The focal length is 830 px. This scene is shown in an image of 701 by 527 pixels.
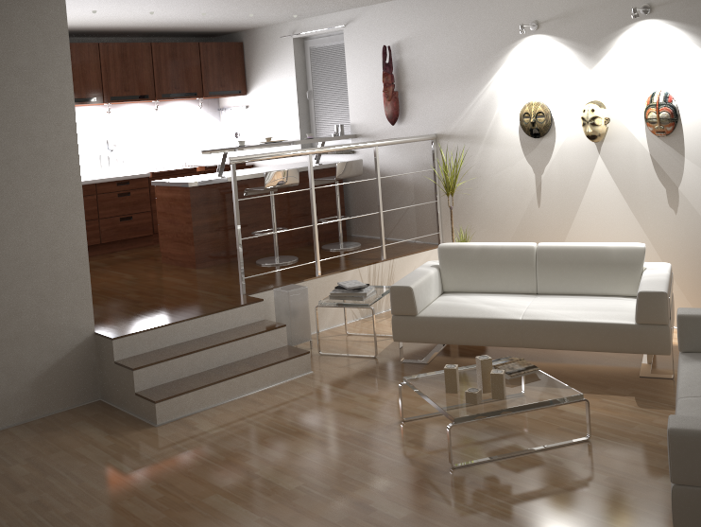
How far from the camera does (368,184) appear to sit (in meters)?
8.46

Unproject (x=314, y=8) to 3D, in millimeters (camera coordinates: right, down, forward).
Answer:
(-354, -2487, 7850)

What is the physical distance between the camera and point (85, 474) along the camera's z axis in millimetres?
4502

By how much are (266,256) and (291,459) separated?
3.59 meters

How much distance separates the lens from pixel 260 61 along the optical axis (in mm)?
9438

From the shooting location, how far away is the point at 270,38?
922 cm

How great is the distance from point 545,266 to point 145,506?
10.4ft

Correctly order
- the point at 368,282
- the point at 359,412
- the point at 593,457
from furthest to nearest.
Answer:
the point at 368,282
the point at 359,412
the point at 593,457

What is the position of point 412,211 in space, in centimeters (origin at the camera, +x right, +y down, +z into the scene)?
(60, -51, 808)

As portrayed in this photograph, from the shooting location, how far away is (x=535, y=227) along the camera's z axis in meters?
7.05

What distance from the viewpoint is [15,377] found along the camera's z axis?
5243mm

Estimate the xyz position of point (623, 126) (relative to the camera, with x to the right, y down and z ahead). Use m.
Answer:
(2.08, -1.04, 6.27)

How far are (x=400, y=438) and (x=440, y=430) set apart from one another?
0.24 m

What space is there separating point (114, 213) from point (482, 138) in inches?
157

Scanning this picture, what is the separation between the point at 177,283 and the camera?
22.9 feet

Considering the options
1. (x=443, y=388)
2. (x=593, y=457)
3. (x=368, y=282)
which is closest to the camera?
(x=593, y=457)

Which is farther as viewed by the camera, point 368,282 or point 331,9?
point 331,9

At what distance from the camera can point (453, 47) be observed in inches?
288

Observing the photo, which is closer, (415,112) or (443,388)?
(443,388)

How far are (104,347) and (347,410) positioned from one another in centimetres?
166

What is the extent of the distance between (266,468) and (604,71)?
394cm

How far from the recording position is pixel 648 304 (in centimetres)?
510

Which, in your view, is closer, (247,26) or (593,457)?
(593,457)
